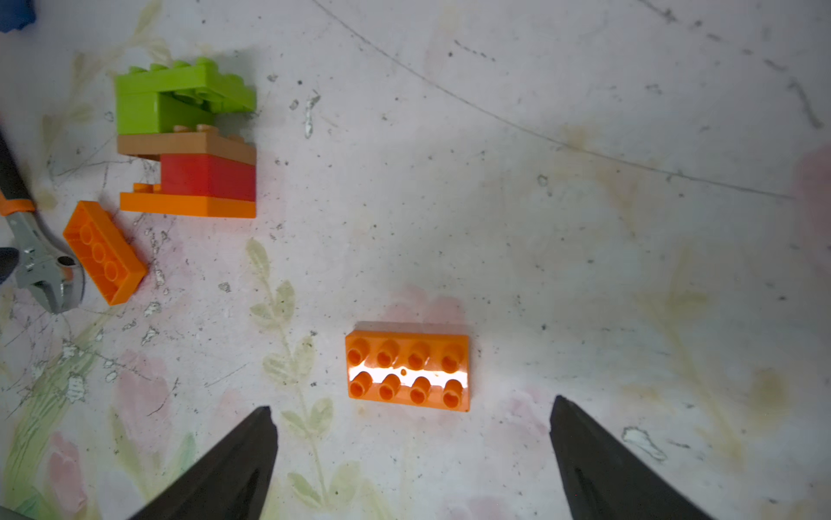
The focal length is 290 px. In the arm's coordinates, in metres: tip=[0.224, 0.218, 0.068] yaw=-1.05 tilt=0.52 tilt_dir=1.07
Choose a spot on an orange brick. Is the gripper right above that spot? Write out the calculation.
Orange brick: at (402, 369)
Going straight down, the gripper lands at: (439, 368)
Gap right in the picture ≈ -0.019 m
Gap up in the picture ≈ -0.004 m
Picture right, in the arm's axes = (cos(yaw), sin(yaw)) = (cos(-1.05), sin(-1.05)) = (0.498, -0.867)
Picture up, in the arm's axes = (-sin(yaw), cos(yaw)) = (0.867, 0.498)
Move = gap right * picture right + gap up * picture up = -0.019 * (0.498, -0.867) + (-0.004) * (0.867, 0.498) = (-0.013, 0.014) m
Target = tip + move = (0.224, 0.218) + (-0.013, 0.014) = (0.211, 0.232) m
Distance to move = sqrt((-0.013)^2 + 0.014^2) = 0.019 m
Lined up (within 0.02 m)? 0.019 < 0.02, so yes
